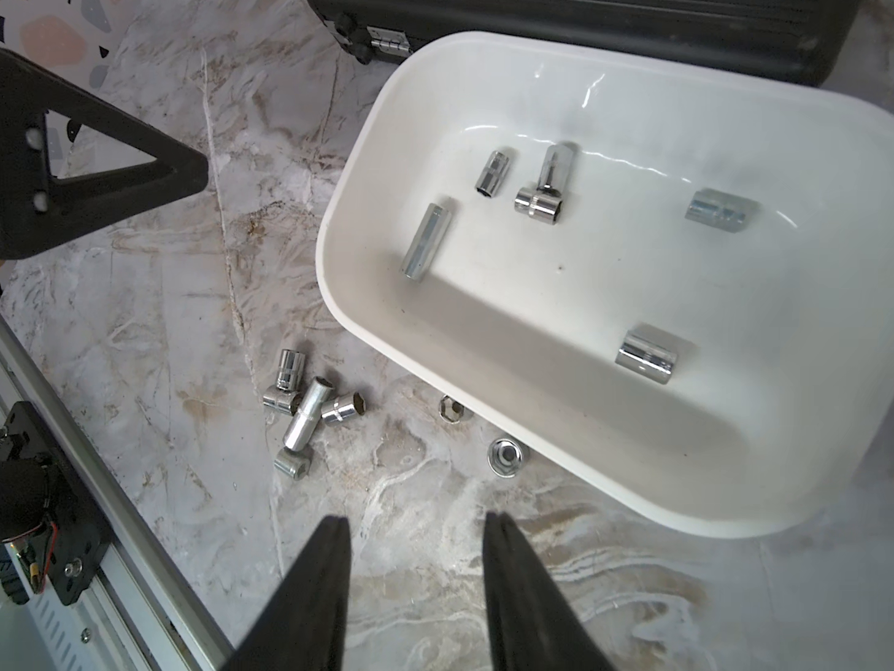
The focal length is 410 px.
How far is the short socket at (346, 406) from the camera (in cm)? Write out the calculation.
Physical size ≈ 3.0 cm
Opposite edges: (321, 416), (363, 400)
Size in pixels = sqrt((363 - 321)^2 + (416 - 400)^2) = 45 px
Distance from the camera = focal length * physical size / size in pixels = 410 * 3.0 / 45 = 27.3 cm
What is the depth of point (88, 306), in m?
0.427
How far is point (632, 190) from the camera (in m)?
0.234
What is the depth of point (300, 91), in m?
0.357
